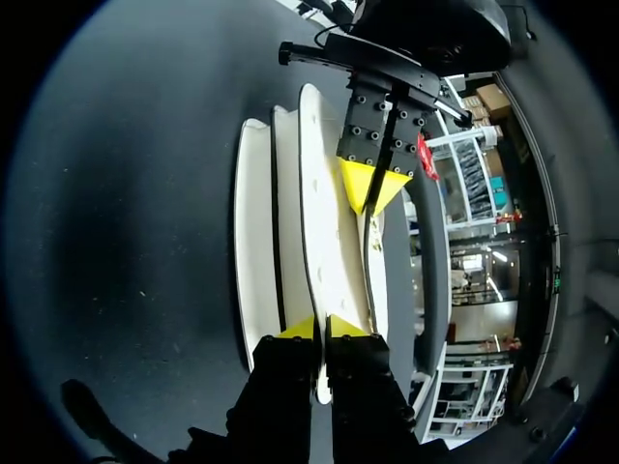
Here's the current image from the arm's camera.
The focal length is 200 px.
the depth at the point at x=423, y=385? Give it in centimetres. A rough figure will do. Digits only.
96

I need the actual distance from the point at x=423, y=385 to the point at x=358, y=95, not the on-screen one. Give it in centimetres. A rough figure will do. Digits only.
149

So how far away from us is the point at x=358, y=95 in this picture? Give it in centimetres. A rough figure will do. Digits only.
10

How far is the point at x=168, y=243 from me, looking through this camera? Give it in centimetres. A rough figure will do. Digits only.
9

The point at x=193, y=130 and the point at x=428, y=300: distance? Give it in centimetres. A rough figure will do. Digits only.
105

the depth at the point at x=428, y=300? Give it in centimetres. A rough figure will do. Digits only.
87

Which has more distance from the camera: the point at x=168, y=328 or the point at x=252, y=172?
point at x=252, y=172

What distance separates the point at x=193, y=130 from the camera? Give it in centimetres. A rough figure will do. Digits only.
11

